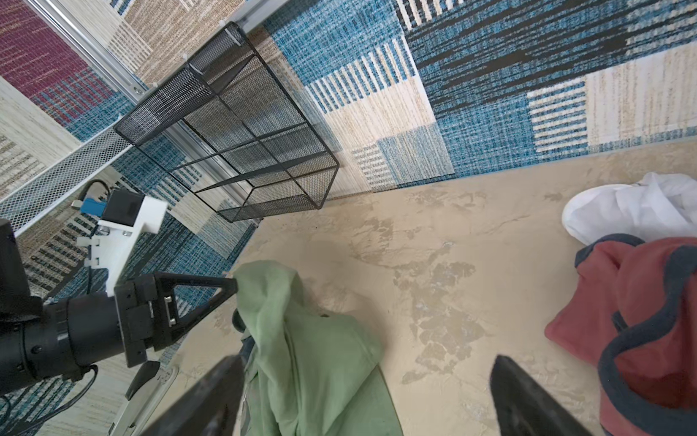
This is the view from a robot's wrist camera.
- What's the range from the camera to the surface at (324, 135)? Measure in centimetres. Leave out the unit.
= 61.8
- Give me the range from the camera to the surface at (452, 140). Measure in centimetres. Leave out the unit.
= 50.7
- camera to the surface at (526, 108) distance pls
Measure in centimetres. Leave out the unit.
= 42.0
- distance camera the surface at (112, 195)
Measure in centimetres. Leave out the unit.
= 27.8
- Checking: how far is the surface at (446, 376) from my camera right now? Measure in centimetres. Leave out the unit.
= 32.8
- Is the camera closer to the surface at (86, 415) than to the surface at (451, 43)? Reply YES or NO.
= NO
